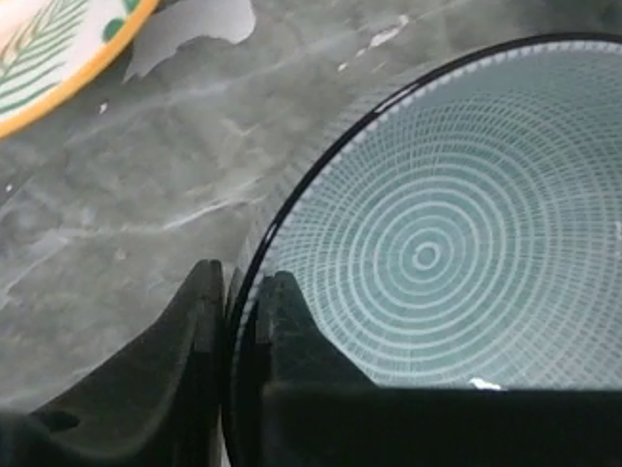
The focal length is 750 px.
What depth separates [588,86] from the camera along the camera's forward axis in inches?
5.58

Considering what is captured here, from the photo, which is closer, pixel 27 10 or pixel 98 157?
pixel 27 10

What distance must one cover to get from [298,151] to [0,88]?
78 mm

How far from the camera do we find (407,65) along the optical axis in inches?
7.16

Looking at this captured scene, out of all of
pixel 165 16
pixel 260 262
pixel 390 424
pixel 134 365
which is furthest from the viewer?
pixel 165 16

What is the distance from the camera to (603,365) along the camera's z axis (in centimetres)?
17.1

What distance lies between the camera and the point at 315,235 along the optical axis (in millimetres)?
150

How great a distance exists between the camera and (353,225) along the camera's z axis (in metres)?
0.156

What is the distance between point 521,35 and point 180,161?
0.293ft

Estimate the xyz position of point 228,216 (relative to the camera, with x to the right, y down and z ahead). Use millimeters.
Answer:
(-21, -4, 184)

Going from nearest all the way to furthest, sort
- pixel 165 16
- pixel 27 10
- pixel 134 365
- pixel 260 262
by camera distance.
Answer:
pixel 134 365
pixel 260 262
pixel 27 10
pixel 165 16

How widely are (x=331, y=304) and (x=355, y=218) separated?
0.064ft

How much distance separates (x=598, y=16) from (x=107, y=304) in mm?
141

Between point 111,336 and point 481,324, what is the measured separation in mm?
90

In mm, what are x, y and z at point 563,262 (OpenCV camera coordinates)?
(57, 6, 172)

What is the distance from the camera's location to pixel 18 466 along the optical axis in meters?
0.033

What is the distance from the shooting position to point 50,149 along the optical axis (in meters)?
0.173

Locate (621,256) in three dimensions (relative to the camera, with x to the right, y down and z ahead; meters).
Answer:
(0.068, 0.005, 0.168)

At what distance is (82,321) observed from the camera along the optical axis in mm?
185

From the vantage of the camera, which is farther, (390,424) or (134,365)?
(134,365)

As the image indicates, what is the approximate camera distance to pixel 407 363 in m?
0.173

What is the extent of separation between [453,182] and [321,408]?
0.130m
